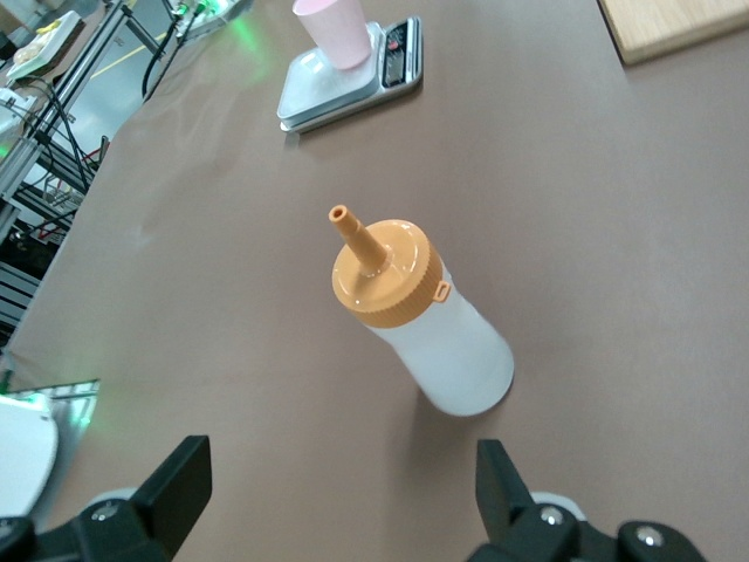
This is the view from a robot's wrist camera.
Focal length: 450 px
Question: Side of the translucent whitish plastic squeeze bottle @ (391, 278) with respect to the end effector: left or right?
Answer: right

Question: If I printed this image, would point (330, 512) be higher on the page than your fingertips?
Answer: nope

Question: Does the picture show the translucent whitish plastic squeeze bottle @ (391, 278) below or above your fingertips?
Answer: above

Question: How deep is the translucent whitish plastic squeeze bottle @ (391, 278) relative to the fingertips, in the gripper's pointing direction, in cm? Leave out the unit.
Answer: 5.3

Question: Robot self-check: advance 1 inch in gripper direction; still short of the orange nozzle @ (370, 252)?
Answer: yep

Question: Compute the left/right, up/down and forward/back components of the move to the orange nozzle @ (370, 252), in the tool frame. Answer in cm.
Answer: right by 0.8 / up by 6.8 / forward by 5.3

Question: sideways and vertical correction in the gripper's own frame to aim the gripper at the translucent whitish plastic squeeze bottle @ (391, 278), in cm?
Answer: right by 1.8 / up by 5.6

